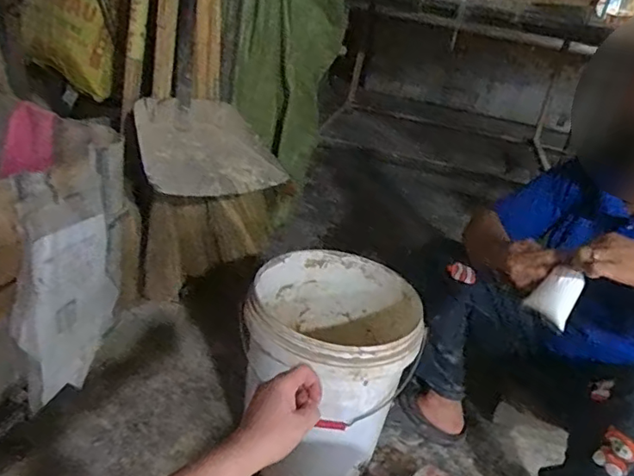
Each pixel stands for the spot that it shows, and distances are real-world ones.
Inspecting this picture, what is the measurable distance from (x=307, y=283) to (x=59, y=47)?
1013 millimetres

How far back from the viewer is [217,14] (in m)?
1.21

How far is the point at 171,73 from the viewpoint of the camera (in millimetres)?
1184

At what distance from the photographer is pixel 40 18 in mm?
1619

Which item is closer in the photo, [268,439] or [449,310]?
[268,439]

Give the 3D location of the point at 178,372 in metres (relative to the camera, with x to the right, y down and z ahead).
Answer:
(-0.301, 0.292, 1.194)

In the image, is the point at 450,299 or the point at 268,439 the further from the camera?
the point at 450,299

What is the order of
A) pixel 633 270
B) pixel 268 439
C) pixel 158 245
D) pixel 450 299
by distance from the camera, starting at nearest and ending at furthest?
1. pixel 268 439
2. pixel 633 270
3. pixel 450 299
4. pixel 158 245

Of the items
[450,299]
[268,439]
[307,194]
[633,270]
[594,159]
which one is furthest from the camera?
[307,194]

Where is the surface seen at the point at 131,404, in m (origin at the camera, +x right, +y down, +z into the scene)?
(-0.370, 0.332, 1.093)

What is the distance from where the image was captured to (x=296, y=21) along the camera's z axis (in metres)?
1.59

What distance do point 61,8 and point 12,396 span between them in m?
1.28

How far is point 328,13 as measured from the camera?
1.69 m

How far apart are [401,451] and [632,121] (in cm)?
75.5

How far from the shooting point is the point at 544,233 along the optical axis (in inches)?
41.12

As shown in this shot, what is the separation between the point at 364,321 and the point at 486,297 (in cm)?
25.9

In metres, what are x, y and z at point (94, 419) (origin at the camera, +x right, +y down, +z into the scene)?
(-0.421, 0.343, 1.039)

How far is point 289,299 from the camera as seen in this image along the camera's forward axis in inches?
43.39

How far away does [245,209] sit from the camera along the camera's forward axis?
1.49 meters

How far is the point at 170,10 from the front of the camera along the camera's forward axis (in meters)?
1.13

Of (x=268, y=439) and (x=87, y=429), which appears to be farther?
(x=87, y=429)

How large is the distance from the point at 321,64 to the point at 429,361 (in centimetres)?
107.6

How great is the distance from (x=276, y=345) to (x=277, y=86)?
3.494 ft
